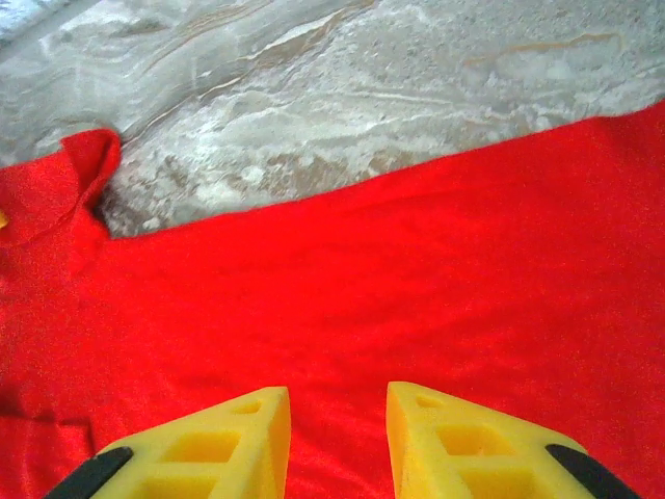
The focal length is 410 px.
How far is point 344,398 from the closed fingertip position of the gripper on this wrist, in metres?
0.136

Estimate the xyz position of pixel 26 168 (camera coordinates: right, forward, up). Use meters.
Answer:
(-0.275, 0.359, 0.072)

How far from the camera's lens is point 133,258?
297mm

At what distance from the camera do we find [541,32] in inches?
7.68

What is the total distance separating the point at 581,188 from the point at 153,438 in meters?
0.191

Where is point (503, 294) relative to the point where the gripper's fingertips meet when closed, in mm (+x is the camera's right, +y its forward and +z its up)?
(79, 99, 14)

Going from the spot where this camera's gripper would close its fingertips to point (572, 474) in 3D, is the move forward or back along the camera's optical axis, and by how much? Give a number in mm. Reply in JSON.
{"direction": "back", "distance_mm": 38}

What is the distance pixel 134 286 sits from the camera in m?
0.294

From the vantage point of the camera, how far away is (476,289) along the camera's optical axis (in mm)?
197

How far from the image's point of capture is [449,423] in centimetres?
7.1

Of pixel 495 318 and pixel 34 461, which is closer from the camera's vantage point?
pixel 495 318

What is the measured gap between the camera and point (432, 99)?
0.215m

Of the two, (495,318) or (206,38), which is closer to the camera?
(495,318)

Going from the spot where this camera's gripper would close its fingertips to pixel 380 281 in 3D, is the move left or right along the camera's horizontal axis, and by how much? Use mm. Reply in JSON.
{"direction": "right", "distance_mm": 24}

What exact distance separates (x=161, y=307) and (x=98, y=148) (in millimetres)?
136

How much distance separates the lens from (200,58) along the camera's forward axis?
0.949ft

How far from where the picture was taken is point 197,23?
293 mm

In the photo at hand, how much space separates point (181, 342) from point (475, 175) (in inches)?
8.33

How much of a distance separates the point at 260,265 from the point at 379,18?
161 mm

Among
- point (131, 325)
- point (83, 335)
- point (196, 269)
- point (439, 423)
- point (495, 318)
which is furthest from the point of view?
point (83, 335)

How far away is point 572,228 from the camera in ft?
0.596

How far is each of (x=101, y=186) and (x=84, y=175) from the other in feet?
0.053

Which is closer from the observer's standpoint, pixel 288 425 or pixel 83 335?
pixel 288 425

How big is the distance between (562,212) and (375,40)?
0.140 metres

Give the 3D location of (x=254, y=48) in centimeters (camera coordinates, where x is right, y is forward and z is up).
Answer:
(-5.3, 26.9, 13.4)

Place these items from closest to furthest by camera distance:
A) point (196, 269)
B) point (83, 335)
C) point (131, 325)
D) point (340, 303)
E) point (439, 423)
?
point (439, 423), point (340, 303), point (196, 269), point (131, 325), point (83, 335)

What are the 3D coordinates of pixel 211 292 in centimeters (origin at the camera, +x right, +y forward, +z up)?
(-8.0, 26.4, -2.8)
